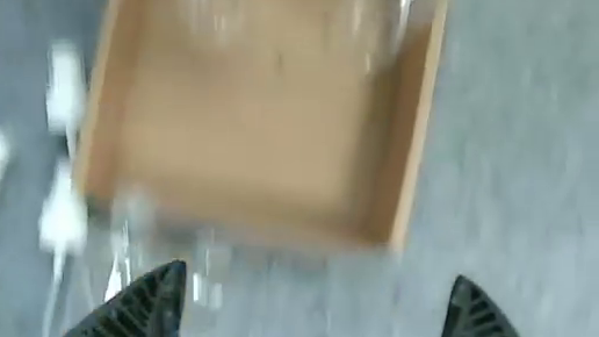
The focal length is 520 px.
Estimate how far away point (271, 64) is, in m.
0.275
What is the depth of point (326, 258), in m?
0.273
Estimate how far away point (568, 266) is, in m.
0.267
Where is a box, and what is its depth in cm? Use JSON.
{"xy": [262, 141], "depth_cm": 27.3}
